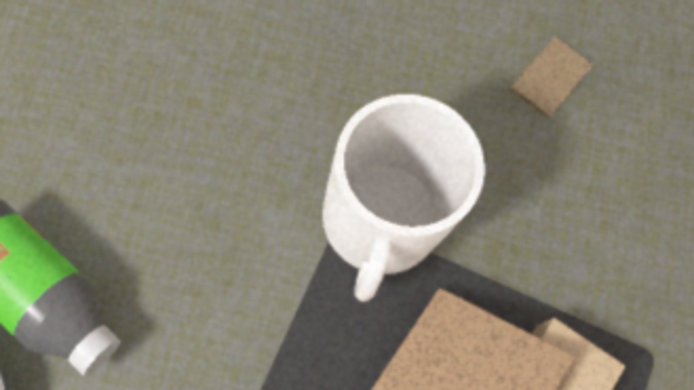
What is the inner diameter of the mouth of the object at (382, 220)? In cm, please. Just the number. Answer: 7.4
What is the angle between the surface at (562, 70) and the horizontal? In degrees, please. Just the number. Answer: 0
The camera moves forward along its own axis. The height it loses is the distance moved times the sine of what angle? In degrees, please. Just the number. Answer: 72
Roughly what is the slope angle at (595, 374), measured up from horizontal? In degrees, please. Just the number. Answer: 0
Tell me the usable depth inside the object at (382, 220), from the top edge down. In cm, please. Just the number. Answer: 10.4
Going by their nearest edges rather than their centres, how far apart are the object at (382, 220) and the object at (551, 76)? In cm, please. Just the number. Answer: 9.6
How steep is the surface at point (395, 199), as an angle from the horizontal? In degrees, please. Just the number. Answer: 0
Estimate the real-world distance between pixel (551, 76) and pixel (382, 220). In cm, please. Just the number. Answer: 16.6
